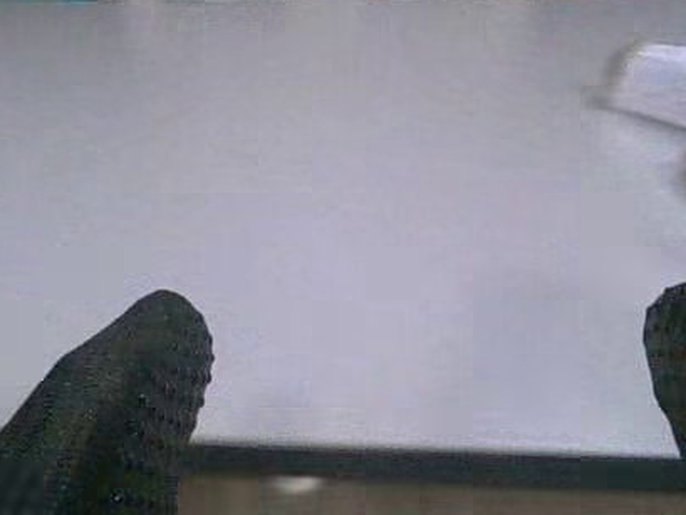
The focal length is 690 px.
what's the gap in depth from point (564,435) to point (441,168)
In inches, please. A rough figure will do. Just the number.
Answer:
7
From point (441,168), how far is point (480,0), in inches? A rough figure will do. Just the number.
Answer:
19
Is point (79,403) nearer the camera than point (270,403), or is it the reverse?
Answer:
point (79,403)
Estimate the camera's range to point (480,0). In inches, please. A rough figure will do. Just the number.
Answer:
30
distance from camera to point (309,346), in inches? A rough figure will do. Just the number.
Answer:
9
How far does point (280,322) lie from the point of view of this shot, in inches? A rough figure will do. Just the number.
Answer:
10
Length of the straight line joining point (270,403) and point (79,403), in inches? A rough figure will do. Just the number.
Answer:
6
